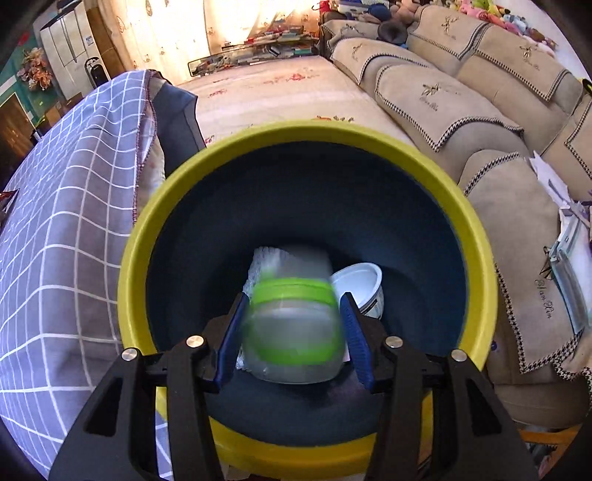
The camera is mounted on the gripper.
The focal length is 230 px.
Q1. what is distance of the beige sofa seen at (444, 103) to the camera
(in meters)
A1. 0.583

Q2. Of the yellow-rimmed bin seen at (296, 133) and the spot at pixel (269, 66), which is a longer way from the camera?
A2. spot at pixel (269, 66)

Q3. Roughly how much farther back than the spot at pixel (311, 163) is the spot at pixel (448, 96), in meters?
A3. 0.398

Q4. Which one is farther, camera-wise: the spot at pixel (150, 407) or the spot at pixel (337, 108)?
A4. spot at pixel (337, 108)

